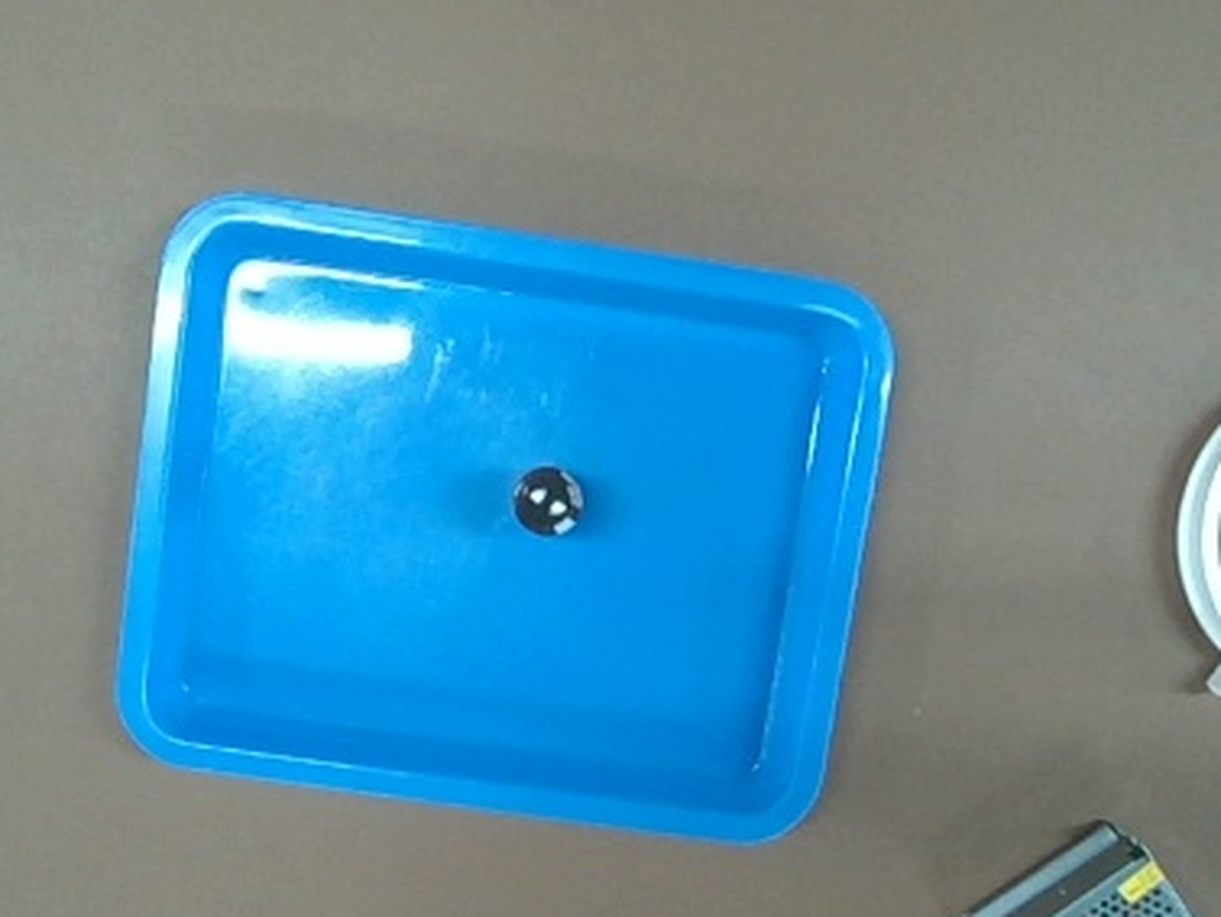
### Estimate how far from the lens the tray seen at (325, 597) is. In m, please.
About 0.604 m

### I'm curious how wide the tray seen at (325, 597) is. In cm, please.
About 33.2 cm

